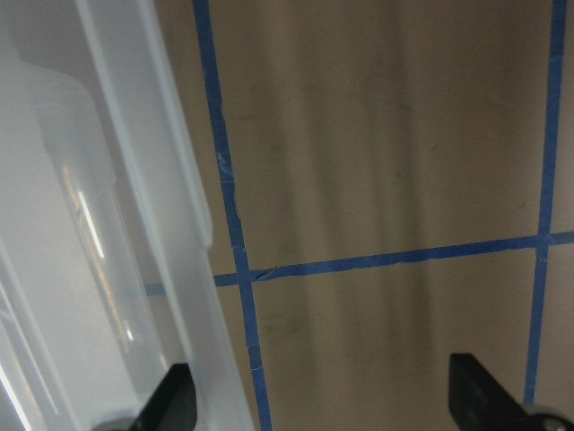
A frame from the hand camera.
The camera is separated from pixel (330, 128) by 29 cm.
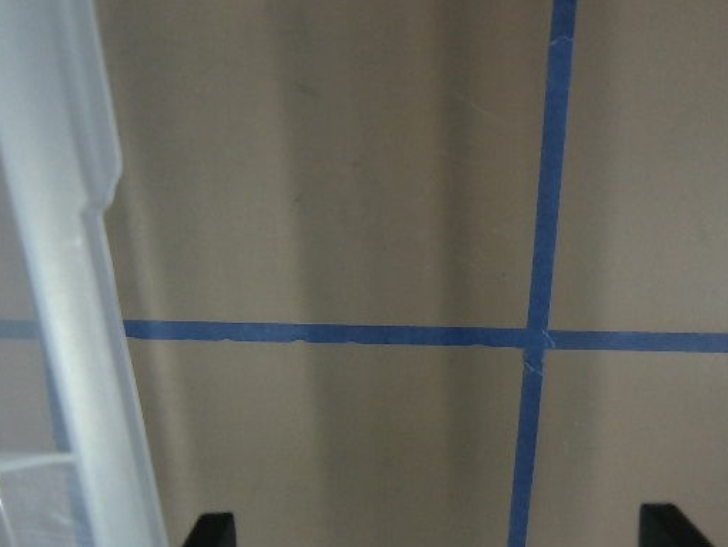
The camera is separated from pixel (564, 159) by 29 cm.
